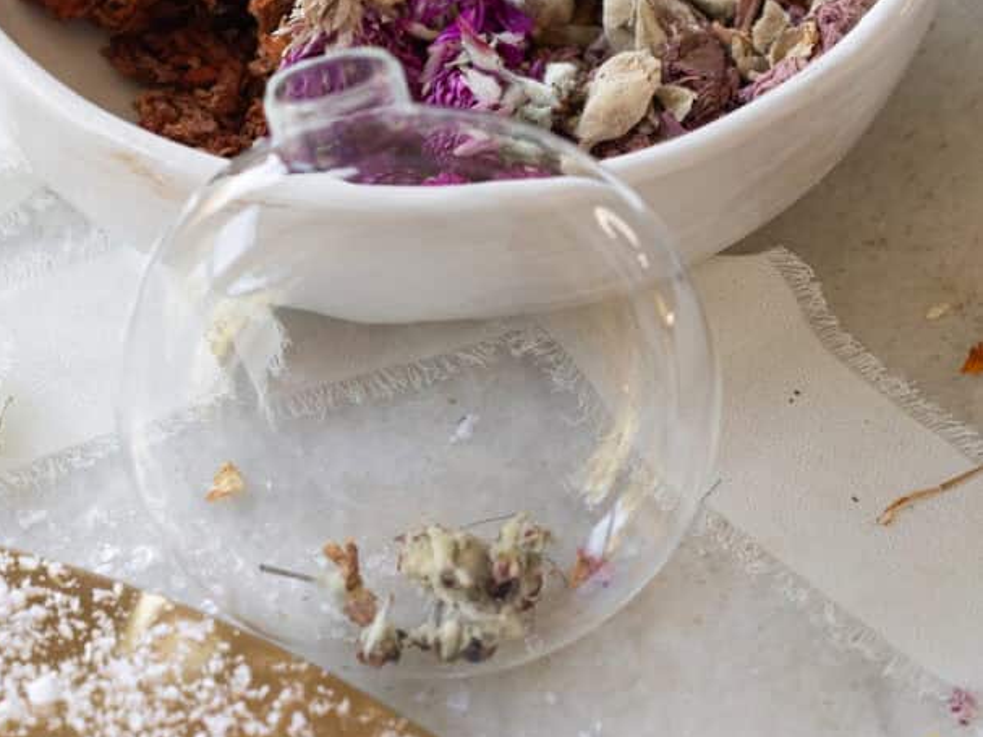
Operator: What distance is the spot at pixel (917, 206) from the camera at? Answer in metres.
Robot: Its depth is about 0.440 metres.
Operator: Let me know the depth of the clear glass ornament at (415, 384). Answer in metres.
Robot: Close to 0.415 metres.
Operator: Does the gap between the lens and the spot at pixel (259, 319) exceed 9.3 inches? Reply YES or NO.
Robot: YES.
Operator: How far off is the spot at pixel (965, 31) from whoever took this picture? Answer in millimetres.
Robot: Around 465 millimetres.
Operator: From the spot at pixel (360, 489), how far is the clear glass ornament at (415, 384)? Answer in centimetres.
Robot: About 2.1 centimetres.
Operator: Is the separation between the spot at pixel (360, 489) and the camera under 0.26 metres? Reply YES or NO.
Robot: NO.
